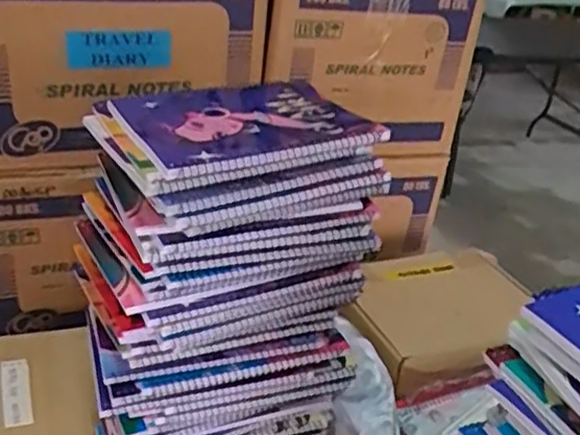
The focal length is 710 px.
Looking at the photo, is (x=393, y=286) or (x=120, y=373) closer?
(x=120, y=373)

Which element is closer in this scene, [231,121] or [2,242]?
[231,121]

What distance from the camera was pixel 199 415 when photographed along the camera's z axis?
0.67 meters

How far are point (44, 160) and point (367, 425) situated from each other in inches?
23.92

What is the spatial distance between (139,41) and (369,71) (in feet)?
1.23

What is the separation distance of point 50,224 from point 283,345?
0.56m

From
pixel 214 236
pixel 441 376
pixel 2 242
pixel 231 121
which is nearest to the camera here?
pixel 214 236

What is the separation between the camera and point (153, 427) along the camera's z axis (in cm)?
65.7

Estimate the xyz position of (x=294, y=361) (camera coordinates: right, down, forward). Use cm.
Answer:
(0.4, 13.7, 67.7)

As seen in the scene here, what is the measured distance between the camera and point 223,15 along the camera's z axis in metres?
1.08

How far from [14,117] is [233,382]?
0.56 meters

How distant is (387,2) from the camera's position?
3.702ft

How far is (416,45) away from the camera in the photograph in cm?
118.5

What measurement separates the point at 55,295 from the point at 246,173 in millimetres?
696

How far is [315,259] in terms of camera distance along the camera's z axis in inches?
24.20

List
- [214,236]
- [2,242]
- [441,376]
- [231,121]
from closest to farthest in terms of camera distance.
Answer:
[214,236] → [231,121] → [441,376] → [2,242]

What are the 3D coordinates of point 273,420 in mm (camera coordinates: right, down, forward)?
(-16, 206, 717)

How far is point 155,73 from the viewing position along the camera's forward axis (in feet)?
3.56

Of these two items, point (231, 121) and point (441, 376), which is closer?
point (231, 121)

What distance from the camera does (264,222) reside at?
0.57 m

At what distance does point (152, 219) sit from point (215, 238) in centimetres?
5.1

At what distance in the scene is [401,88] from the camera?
1.21 m

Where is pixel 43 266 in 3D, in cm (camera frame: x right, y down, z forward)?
(-38.6, 7.7, 110.9)
